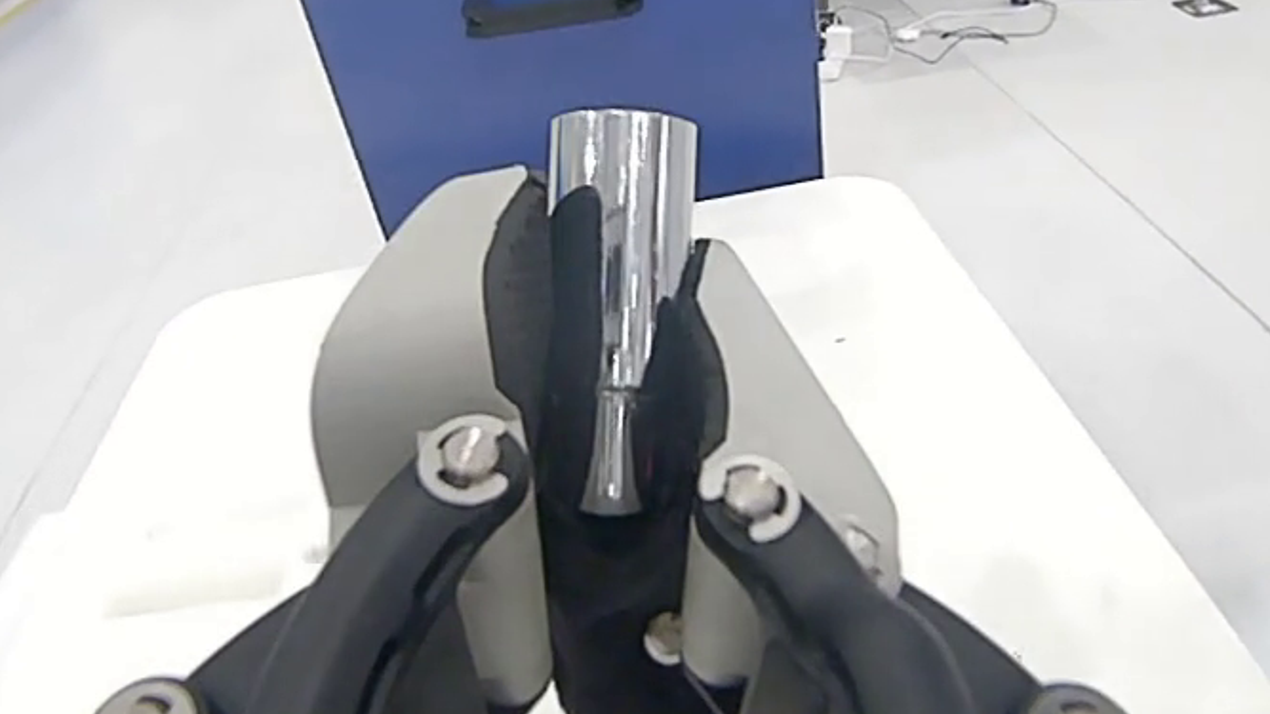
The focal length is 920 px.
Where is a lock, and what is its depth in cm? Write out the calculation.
Pixel: (625, 233)
Opposite edges: (624, 109), (624, 511)
Size in pixels = 511 − 109 = 402 px
True size ≈ 5.1 cm
Depth = focal length × true size ÷ size in pixels = 920 × 5.1 ÷ 402 = 11.7 cm
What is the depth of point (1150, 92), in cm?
208.5
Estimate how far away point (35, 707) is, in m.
0.40
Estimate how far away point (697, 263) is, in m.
0.12
